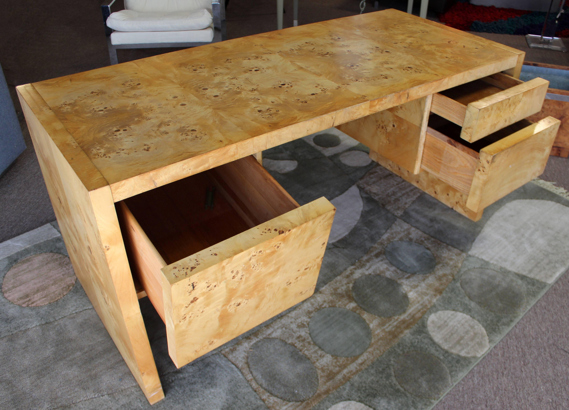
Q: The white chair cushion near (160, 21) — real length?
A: Physically, the white chair cushion near (160, 21) is about 0.57 metres in length.
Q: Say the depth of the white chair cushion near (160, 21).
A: Looking through the camera, the white chair cushion near (160, 21) is about 3.49 metres away.
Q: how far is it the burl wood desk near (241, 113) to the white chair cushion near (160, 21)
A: The real-world distance between the burl wood desk near (241, 113) and the white chair cushion near (160, 21) is approximately 1.88 metres.
